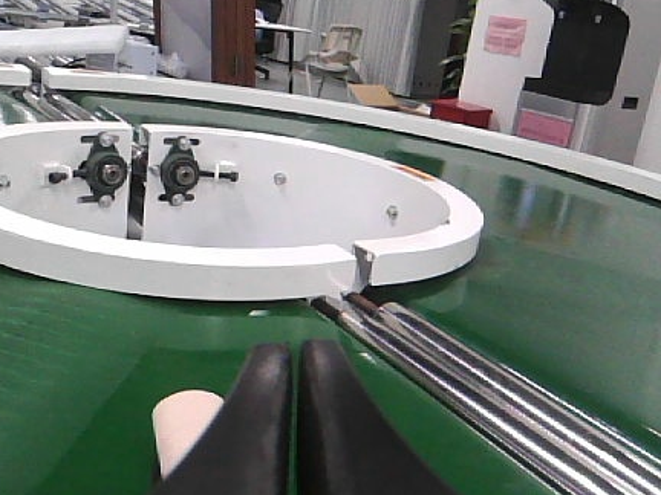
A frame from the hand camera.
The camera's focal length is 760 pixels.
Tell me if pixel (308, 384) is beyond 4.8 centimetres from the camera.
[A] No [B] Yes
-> B
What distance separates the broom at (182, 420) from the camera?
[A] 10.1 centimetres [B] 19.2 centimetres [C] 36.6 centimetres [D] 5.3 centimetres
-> C
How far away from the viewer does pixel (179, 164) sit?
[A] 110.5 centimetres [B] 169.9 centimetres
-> A
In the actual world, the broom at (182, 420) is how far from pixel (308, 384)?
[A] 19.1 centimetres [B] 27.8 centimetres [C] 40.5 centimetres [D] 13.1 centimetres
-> B
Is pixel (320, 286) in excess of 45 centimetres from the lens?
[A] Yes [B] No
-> A
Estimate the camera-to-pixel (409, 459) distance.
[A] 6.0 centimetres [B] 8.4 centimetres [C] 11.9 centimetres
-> B
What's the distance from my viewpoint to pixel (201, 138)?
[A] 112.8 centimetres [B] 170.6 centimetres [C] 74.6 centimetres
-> A
